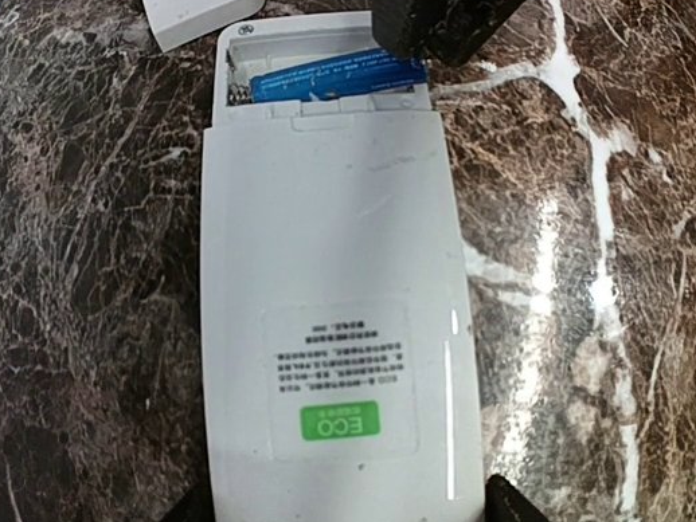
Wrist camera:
Input: Please report the distance between the lens and the point at (410, 164). Give it in centimetres. Answer in a sentence.
Output: From the viewpoint of this photo, the point at (410, 164) is 9.6 cm away.
Input: If you measured from the camera, would the point at (148, 443) or the point at (58, 40) be closer? Answer in a sentence.
Output: In this photo, of the point at (148, 443) and the point at (58, 40), the one closer to the camera is the point at (148, 443).
Input: What distance separates the point at (664, 134) from the camera? Give it in centimetres. Answer in a sentence.
Output: From the lens, the point at (664, 134) is about 11.7 cm away.
Input: Please give distance of the point at (454, 128) from the point at (620, 401). Give it in centimetres. Answer in a sentence.
Output: Taking depth into account, the point at (454, 128) and the point at (620, 401) are 8.4 cm apart.
